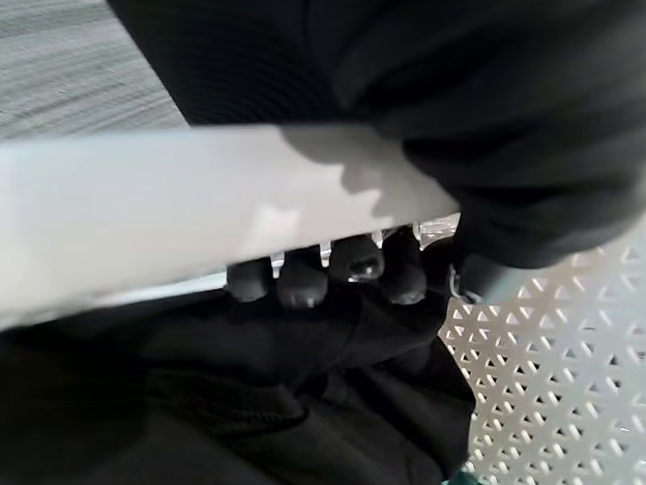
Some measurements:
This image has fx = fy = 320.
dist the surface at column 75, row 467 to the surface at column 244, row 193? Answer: ~0.14 m
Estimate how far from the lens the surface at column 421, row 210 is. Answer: ~0.09 m
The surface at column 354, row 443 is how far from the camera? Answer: ~0.15 m
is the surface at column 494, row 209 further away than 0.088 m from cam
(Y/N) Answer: N
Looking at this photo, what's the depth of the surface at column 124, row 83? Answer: ~0.71 m
